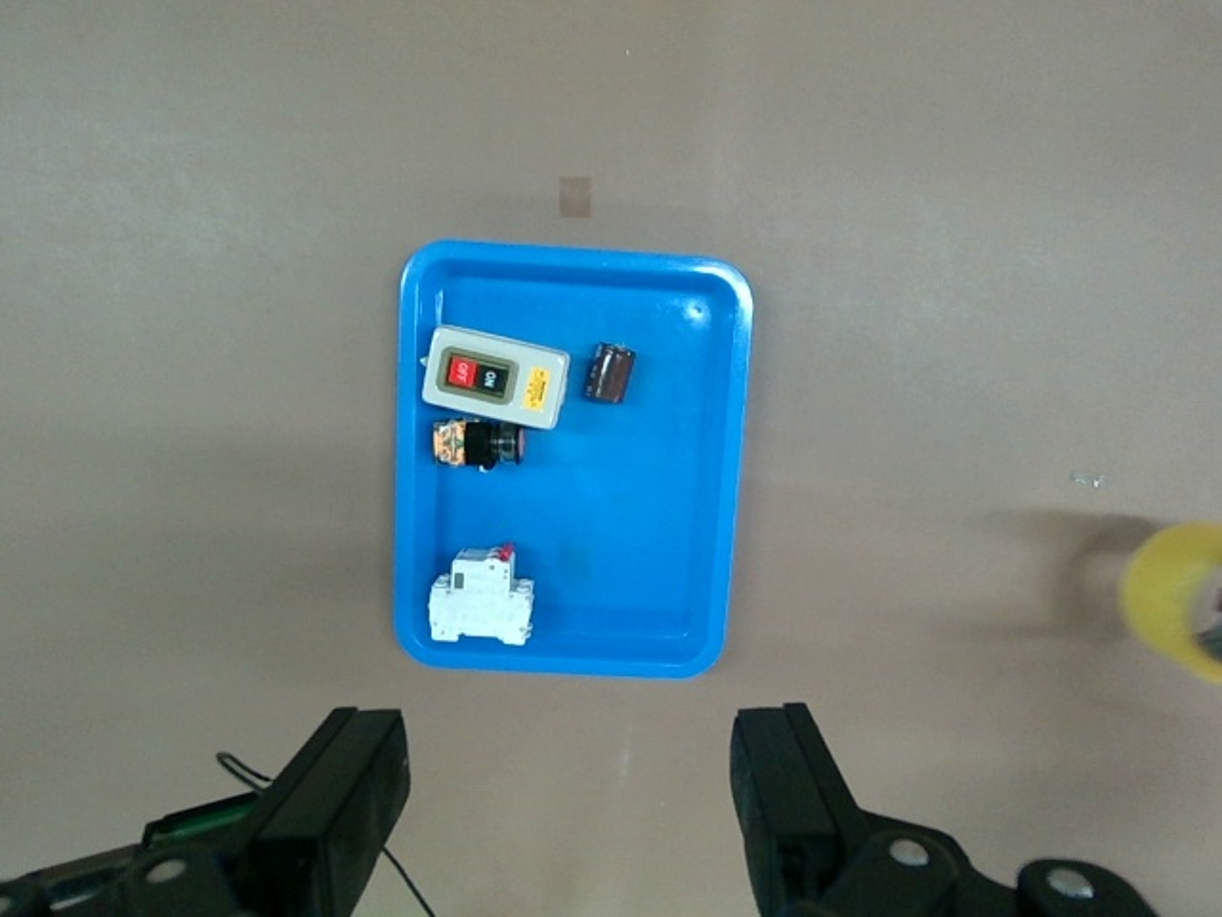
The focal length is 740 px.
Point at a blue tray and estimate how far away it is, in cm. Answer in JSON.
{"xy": [617, 507], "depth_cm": 60.4}
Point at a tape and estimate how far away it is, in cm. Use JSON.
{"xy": [1169, 583], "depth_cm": 56.1}
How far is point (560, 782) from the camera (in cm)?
64.6
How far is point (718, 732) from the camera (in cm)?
64.2
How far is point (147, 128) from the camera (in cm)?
54.9
